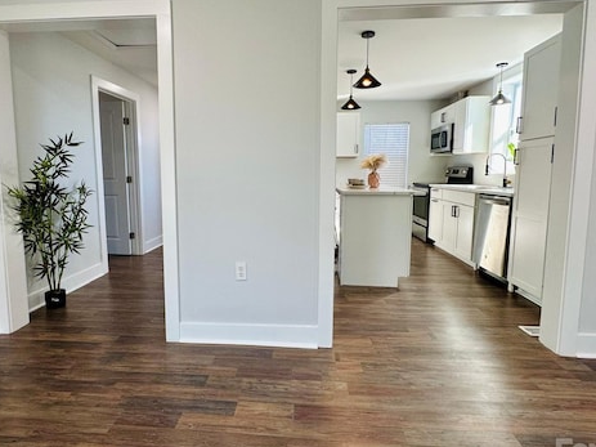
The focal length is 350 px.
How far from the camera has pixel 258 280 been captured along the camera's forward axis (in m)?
2.30

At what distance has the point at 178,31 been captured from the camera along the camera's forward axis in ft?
6.69

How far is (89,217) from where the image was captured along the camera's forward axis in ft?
11.6

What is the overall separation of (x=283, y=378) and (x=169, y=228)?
1148 mm

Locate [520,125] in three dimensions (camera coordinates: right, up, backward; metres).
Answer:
(1.97, 0.88, -3.19)

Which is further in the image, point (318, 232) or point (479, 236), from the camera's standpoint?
point (479, 236)

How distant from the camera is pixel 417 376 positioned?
2.04 metres

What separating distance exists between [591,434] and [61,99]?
4.26m

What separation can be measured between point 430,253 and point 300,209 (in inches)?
135

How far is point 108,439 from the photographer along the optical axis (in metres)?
1.48

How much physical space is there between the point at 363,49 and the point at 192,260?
2.99 meters

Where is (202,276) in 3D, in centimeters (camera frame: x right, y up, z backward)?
(-64, -35, -231)

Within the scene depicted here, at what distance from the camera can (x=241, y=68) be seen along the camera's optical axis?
81.6 inches

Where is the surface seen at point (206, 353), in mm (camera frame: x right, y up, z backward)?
(-584, -813, -2207)

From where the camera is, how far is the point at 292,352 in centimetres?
226

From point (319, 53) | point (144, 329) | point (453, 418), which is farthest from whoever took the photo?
point (144, 329)

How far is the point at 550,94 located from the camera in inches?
108

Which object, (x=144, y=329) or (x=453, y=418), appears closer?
(x=453, y=418)

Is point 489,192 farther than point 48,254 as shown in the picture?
Yes

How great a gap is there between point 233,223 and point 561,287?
81.2 inches

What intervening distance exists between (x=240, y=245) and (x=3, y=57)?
6.79 feet

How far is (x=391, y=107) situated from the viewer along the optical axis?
6.58m

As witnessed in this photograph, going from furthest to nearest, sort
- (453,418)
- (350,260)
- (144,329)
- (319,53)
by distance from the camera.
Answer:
(350,260), (144,329), (319,53), (453,418)
